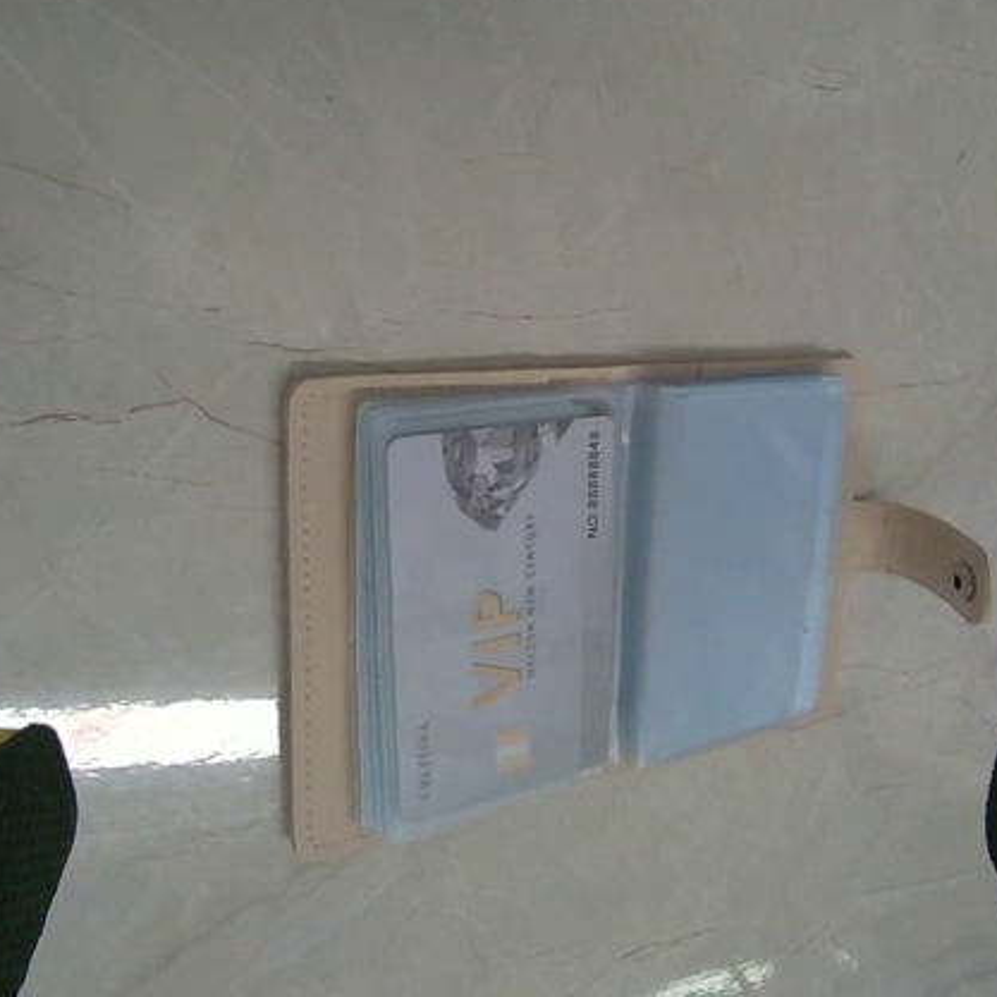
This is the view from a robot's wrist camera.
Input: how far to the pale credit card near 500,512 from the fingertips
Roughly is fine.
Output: 0.11m
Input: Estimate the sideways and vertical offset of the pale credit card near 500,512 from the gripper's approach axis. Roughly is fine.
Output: left by 0.01m, down by 0.03m
